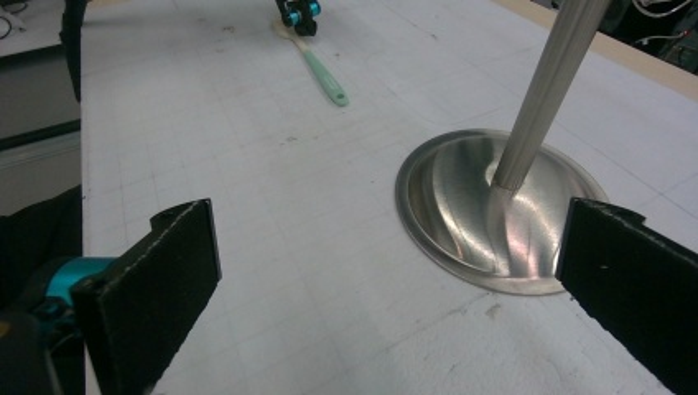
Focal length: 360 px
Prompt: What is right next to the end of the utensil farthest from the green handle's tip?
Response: A black device with bright blue parts is right next to that end of the utensil.

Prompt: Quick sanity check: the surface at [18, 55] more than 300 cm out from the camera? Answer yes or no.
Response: no

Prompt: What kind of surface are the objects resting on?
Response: They are on a white tabletop with faint grid lines and some marks.

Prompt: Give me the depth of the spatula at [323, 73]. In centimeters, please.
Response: 36.0 cm

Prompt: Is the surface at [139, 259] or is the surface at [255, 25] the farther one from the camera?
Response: the surface at [255, 25]

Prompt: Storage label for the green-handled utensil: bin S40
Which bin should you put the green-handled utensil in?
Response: The green-handled utensil should go in bin S40.

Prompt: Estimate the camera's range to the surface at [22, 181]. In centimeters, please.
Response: 116.0 cm

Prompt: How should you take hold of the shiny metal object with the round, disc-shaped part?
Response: Close your jaws around its upright pole and keep it steady so that it doesn't tip.

